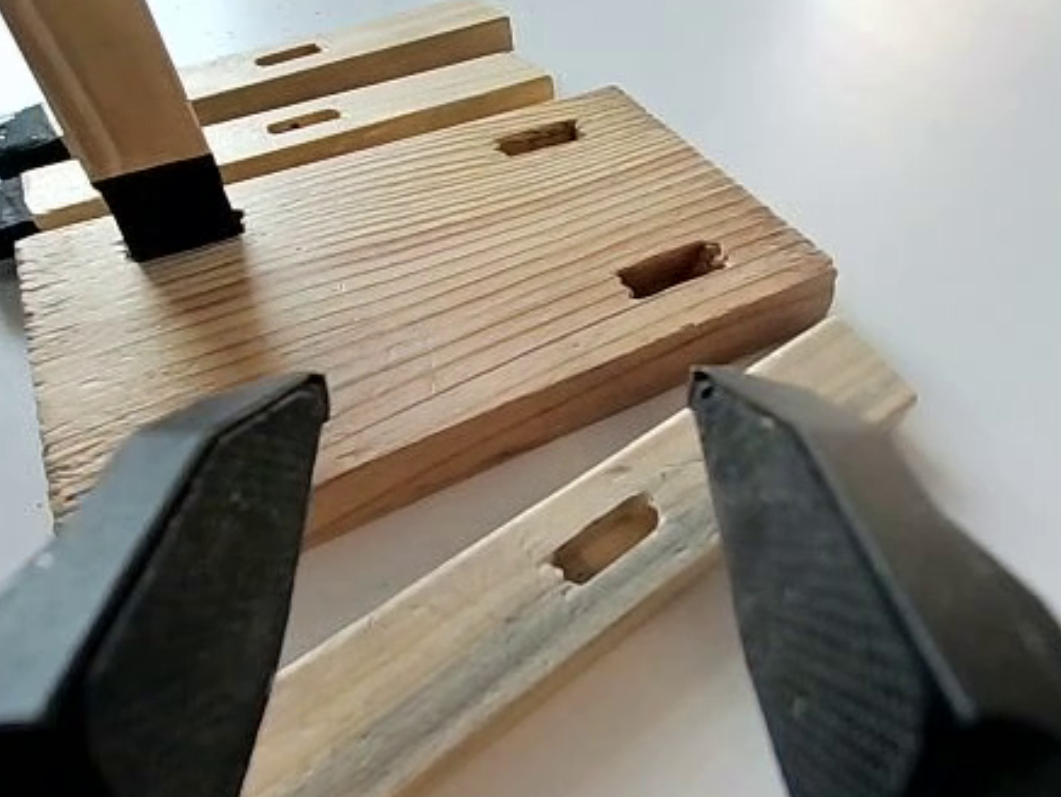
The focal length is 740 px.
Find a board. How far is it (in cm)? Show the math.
Pixel: (430, 280)
Edges: (43, 423), (795, 228)
Apparent size = sqrt((795 - 43)**2 + (423 - 228)**2) = 777 px
Actual size ~ 20.8 cm
Distance from the camera = focal length * actual size / apparent size = 740 * 20.8 / 777 = 19.8 cm
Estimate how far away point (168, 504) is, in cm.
6.6
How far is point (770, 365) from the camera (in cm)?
19.3
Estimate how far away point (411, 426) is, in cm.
17.5
